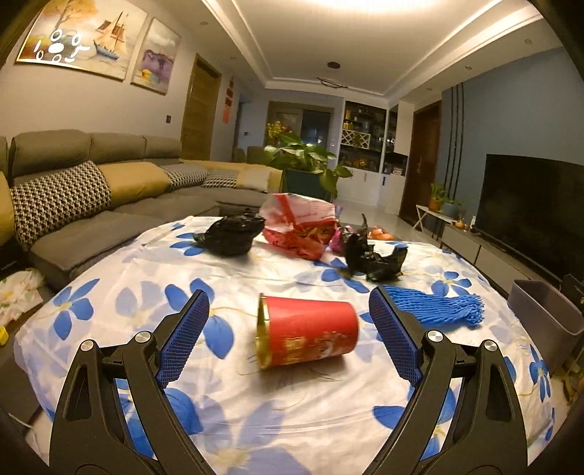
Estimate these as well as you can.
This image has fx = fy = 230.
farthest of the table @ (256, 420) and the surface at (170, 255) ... The surface at (170, 255)
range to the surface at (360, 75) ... 3.3 m
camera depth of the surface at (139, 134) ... 1.6 m
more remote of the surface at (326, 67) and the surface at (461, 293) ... The surface at (326, 67)
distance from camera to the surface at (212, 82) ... 2.8 m
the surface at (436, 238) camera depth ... 2.7 m
